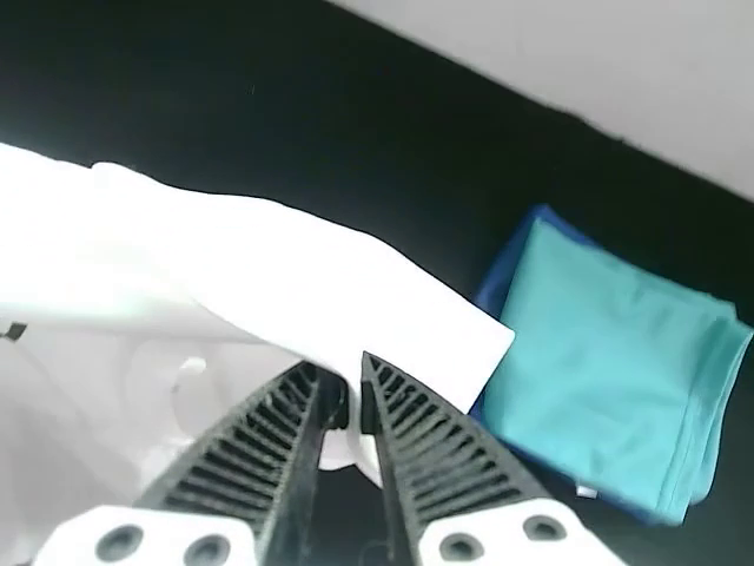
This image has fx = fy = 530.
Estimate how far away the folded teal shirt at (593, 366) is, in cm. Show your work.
Real size ≈ 17.6 cm
Edge pixels: (479, 306), (720, 433)
Size in the image = sqrt((720 - 479)^2 + (433 - 306)^2) = 272 px
Depth = focal length * real size / size in the image = 530 * 17.6 / 272 = 34.3 cm
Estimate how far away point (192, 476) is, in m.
0.088
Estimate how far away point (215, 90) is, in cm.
40.1
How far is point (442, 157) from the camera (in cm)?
42.4
